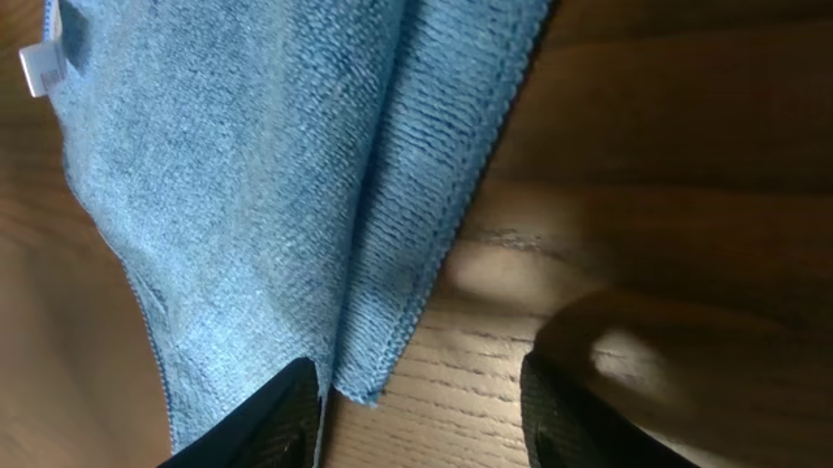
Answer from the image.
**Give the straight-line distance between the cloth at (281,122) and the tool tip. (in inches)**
About 2.6 inches from the cloth at (281,122).

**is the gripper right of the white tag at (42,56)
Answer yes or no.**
yes

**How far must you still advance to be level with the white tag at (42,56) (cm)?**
10.1 centimeters along the approach axis.

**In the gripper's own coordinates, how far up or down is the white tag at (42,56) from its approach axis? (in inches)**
Move 2.6 inches up.

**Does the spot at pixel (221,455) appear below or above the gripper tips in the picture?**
The spot at pixel (221,455) appears below the gripper tips in the picture.

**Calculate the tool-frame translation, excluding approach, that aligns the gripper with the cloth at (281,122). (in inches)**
It's 1.1 inches left and 2.2 inches up in the gripper's frame.

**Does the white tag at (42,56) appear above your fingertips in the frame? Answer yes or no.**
Yes.

